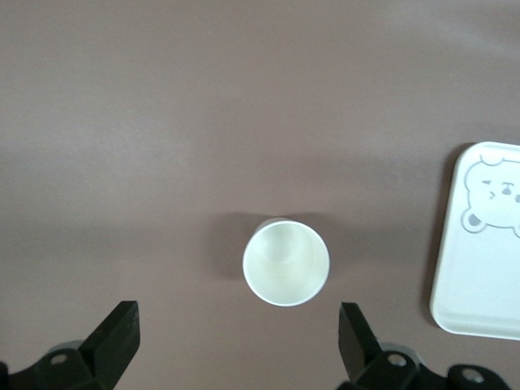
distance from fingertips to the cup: 220 mm
